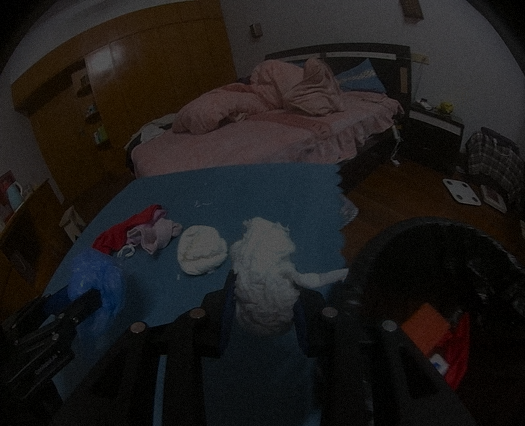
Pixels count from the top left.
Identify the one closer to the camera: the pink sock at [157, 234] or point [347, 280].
That would be point [347, 280].
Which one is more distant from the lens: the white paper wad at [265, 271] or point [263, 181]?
Point [263, 181] lies farther out.
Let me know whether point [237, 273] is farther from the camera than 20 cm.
No.
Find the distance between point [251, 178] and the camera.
37.7 cm from the camera.
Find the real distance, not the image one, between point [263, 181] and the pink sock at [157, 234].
It comes to 20.3 cm.
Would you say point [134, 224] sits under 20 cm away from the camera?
No.
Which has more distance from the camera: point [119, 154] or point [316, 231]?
Point [119, 154], by depth.
